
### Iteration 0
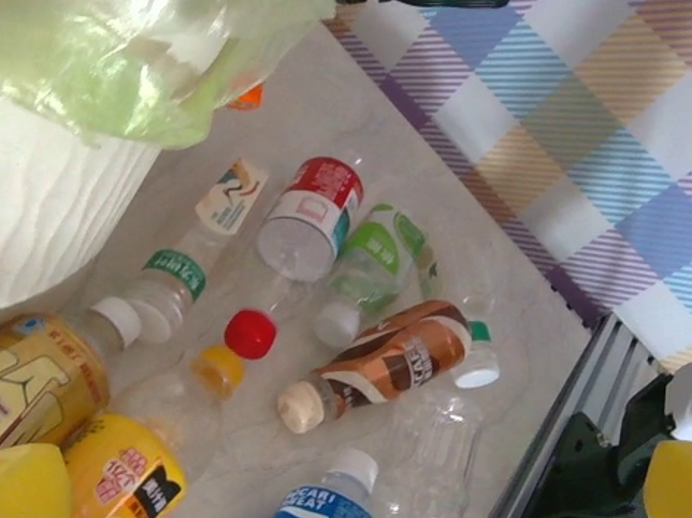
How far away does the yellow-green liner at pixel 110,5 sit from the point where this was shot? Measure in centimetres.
About 13.7cm


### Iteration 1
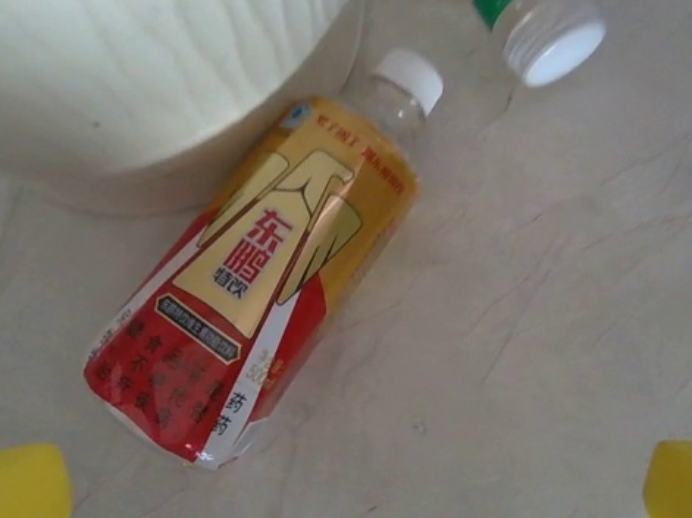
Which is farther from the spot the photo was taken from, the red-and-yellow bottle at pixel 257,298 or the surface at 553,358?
The surface at 553,358

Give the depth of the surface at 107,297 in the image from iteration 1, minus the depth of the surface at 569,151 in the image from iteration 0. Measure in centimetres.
-43.1cm

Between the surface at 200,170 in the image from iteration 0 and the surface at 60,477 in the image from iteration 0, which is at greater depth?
The surface at 200,170 in the image from iteration 0

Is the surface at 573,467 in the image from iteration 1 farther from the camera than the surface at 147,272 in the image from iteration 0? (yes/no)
No

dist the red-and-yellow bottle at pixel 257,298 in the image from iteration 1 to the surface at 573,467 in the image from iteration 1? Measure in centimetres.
About 14.9cm

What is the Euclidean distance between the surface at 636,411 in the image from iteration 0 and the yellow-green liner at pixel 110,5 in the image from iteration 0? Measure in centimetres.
About 44.9cm

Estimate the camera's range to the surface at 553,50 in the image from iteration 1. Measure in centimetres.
About 24.0cm

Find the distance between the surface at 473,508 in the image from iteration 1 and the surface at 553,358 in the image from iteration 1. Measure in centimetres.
About 7.1cm

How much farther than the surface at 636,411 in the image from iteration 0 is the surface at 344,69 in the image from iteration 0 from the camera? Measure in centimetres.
About 27.2cm

